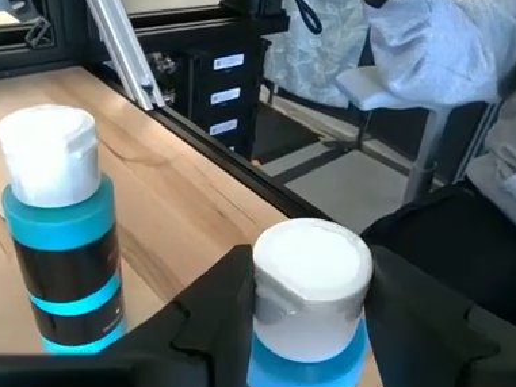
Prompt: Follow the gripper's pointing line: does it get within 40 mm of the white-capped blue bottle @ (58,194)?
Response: No.

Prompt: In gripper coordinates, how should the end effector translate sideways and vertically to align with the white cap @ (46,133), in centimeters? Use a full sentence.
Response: The alignment correction needed for the white cap @ (46,133) in the gripper's frame is 7.5 cm to the left and 3.0 cm up.

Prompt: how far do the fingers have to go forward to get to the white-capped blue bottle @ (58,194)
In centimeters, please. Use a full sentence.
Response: Along the gripper's pointing direction, the white-capped blue bottle @ (58,194) lies ahead of the fingertips by 2.6 cm.

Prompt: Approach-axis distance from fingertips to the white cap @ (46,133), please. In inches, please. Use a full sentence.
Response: The approach-axis offset between the TCP and the white cap @ (46,133) is 1.1 in.

